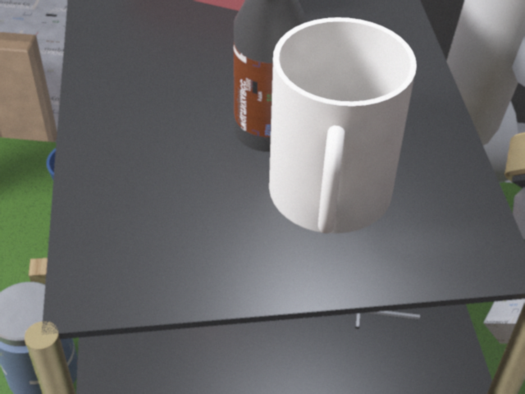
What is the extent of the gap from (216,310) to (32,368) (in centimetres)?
43.2

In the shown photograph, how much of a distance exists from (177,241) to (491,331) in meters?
0.323

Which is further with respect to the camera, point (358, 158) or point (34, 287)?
point (34, 287)

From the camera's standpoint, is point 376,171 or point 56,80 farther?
point 56,80

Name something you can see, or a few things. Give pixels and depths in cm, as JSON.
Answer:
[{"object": "mug", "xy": [350, 127], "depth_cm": 49.5}]

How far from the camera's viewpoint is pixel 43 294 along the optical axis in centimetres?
88.2

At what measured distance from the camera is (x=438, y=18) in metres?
2.375

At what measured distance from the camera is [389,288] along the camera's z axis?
0.533 meters

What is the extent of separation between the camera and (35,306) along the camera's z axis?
2.857 feet

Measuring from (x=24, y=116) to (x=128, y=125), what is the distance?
186.1 centimetres

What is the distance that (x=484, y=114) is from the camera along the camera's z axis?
90.1 cm

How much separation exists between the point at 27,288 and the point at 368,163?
49.7cm

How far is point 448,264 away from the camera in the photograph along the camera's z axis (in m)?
0.547

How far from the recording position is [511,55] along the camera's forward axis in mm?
826

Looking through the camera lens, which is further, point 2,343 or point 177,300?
point 2,343

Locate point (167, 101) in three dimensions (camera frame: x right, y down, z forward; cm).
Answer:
(-7.4, -7.5, 65.6)

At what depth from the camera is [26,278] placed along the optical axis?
1052 millimetres

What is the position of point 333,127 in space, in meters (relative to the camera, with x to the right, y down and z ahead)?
(0.042, -0.041, 0.493)
